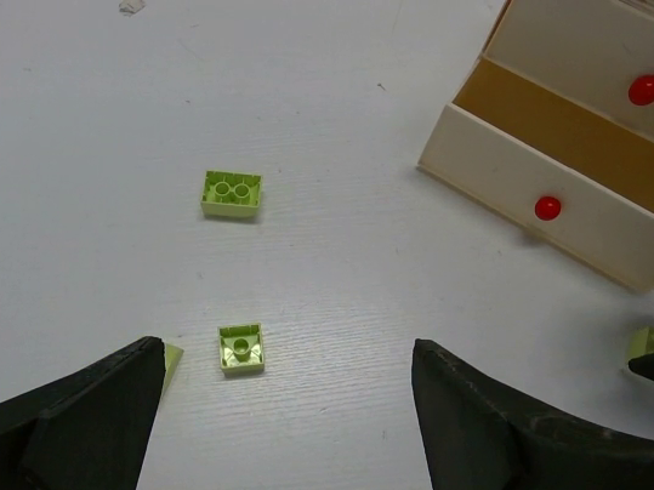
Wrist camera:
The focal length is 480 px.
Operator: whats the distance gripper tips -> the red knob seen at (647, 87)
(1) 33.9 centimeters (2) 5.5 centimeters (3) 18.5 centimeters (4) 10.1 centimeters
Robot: 1
